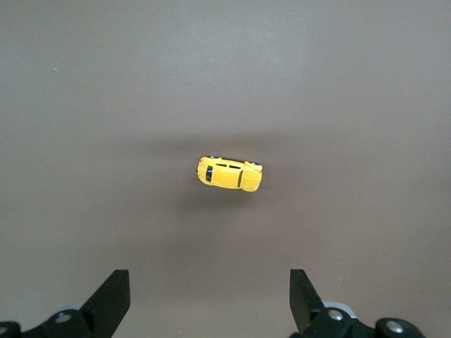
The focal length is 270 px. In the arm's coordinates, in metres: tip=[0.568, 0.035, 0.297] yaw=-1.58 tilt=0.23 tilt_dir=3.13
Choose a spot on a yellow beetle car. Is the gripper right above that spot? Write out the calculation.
Yellow beetle car: pixel (218, 172)
Going straight down, the gripper lands at: (221, 152)
Offset right in the image ≈ -0.004 m
Offset up in the image ≈ -0.022 m
Image right, in the arm's axes = (cos(yaw), sin(yaw)) = (cos(-1.58), sin(-1.58)) = (-0.009, -1.000)
Image up, in the arm's axes = (-sin(yaw), cos(yaw)) = (1.000, -0.009)
Move = offset right * image right + offset up * image up = -0.004 * (-0.009, -1.000) + (-0.022) * (1.000, -0.009) = (-0.022, 0.004) m
Target = tip + move = (0.568, 0.035) + (-0.022, 0.004) = (0.546, 0.039) m
Length of the move = sqrt((-0.022)^2 + 0.004^2) = 0.022 m
Lined up (within 0.02 m)? 0.022 >= 0.02, so no
